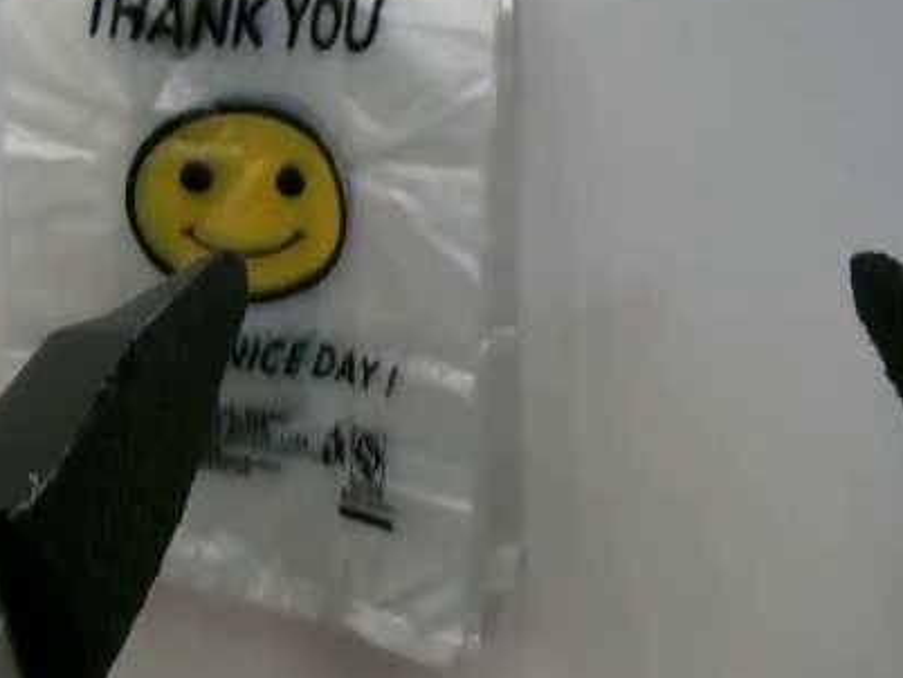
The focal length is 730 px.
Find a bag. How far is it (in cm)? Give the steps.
Position in the image: (277, 257)
Endpoints: (7, 234), (510, 229)
Size in pixels = sqrt((510 - 7)**2 + (234 - 229)**2) = 503 px
Physical size ~ 30.9 cm
Depth = focal length * physical size / size in pixels = 730 * 30.9 / 503 = 44.8 cm
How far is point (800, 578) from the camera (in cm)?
43.6
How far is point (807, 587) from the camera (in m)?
0.44
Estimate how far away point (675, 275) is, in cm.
41.8
